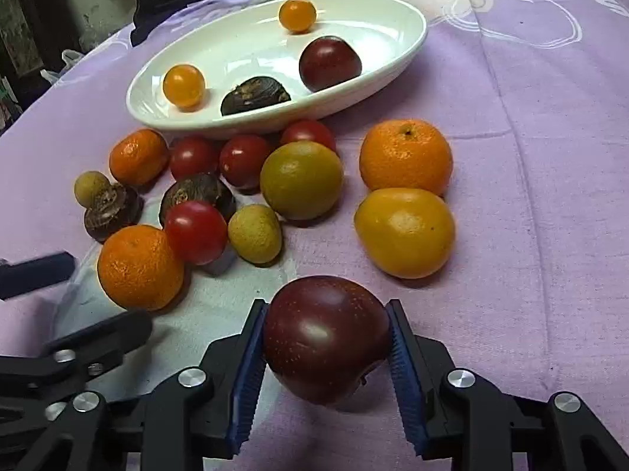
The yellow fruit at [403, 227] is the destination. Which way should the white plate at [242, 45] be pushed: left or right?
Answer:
right
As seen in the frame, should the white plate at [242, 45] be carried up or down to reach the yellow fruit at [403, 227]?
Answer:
down
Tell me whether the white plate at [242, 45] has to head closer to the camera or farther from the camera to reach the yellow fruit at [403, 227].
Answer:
closer
